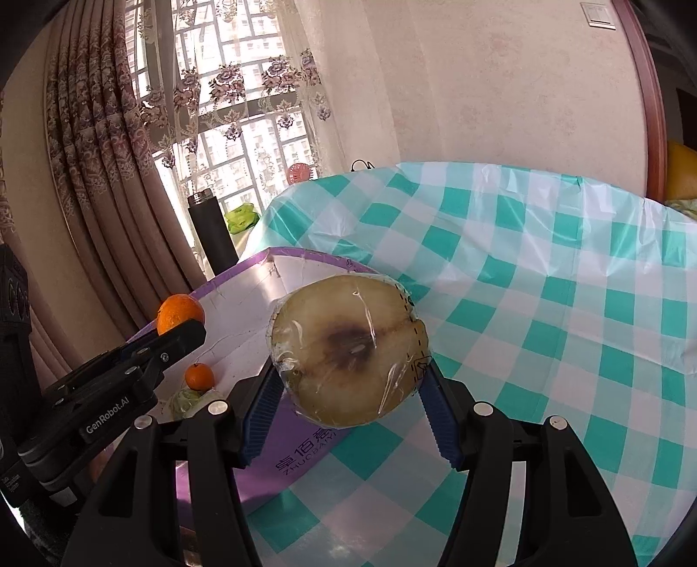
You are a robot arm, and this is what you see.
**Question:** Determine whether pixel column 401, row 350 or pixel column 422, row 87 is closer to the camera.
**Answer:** pixel column 401, row 350

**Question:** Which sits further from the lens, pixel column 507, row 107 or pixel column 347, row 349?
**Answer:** pixel column 507, row 107

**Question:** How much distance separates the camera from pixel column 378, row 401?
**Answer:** 9.5 cm

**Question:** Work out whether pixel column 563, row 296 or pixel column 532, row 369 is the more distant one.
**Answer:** pixel column 563, row 296

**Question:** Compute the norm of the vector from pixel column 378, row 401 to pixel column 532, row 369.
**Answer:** 25.3 cm

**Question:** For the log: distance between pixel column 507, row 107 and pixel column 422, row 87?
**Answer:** 32.8 cm

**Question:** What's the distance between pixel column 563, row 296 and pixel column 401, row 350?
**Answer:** 37.6 cm

